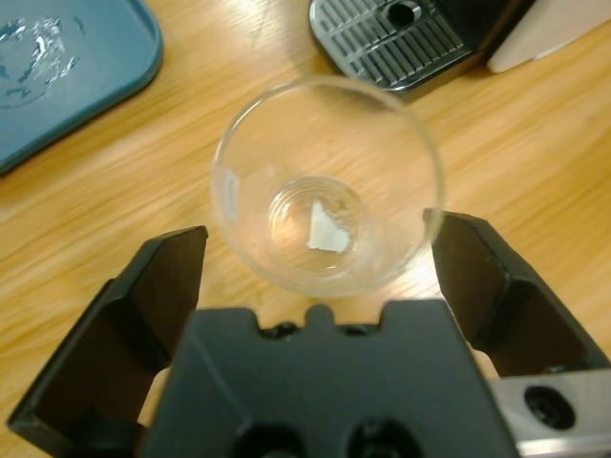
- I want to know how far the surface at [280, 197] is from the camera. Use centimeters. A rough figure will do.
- About 17 centimeters.
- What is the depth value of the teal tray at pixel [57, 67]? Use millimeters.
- About 172 millimeters.
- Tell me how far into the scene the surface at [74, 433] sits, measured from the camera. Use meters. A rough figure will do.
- About 0.06 meters.
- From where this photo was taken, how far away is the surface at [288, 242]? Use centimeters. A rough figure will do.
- About 17 centimeters.
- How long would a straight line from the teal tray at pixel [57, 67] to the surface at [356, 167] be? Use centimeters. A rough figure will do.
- About 20 centimeters.
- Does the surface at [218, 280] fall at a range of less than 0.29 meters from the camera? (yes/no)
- Yes.
